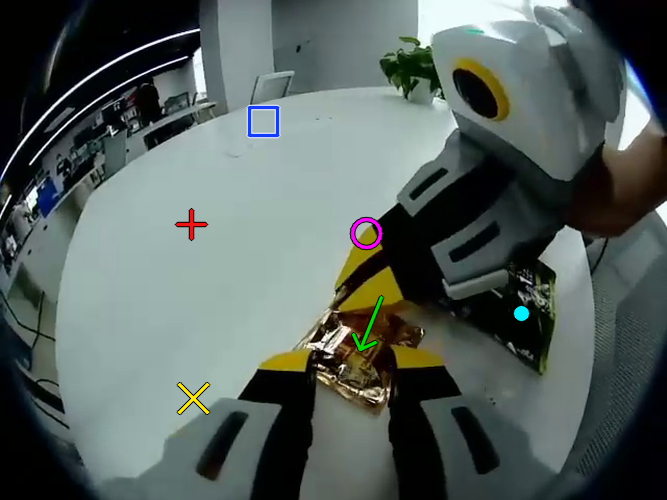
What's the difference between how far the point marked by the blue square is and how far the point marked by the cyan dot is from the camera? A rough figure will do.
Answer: 0.38 metres.
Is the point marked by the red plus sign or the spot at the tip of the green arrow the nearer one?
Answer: The spot at the tip of the green arrow.
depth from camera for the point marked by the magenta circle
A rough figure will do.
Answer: 0.13 metres.
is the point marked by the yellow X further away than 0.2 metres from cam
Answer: No.
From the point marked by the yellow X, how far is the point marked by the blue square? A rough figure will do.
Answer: 0.62 metres.
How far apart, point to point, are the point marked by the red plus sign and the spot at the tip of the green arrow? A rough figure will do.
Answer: 0.22 metres.
